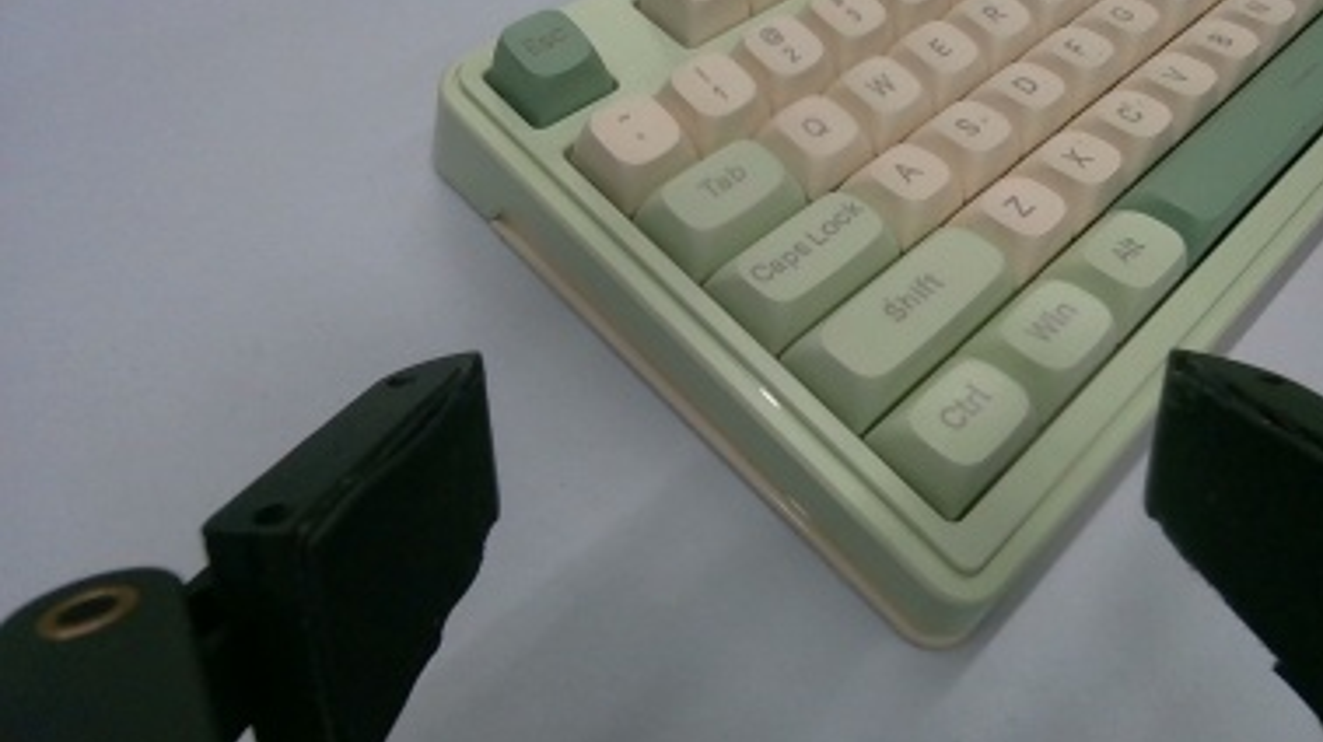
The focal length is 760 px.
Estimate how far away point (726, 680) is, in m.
0.12
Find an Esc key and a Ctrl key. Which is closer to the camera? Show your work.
Esc key: pixel (547, 68), depth: about 14.1 cm
Ctrl key: pixel (960, 407), depth: about 11.5 cm
Comparison: 11.5 < 14.1
Answer: Ctrl key
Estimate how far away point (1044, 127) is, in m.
0.15
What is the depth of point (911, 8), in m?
0.16
